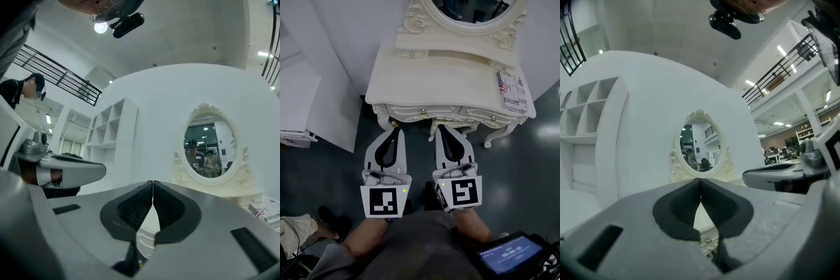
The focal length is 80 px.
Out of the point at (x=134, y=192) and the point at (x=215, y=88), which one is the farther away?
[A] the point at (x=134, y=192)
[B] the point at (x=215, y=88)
B
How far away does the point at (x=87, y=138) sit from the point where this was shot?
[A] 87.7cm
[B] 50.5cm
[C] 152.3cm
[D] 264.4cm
C
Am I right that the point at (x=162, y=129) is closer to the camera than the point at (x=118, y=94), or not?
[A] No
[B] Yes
B
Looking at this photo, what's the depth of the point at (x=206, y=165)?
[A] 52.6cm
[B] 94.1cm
A
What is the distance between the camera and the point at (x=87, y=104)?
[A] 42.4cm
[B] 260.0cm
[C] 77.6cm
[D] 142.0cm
B
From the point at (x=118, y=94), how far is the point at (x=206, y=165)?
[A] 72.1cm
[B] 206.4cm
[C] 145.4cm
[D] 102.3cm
B
